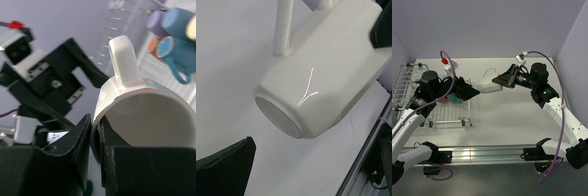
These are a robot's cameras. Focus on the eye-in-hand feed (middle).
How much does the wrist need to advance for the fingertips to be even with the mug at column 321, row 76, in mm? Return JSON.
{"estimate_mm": 43}
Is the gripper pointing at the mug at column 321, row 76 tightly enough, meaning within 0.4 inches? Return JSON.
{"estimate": false}
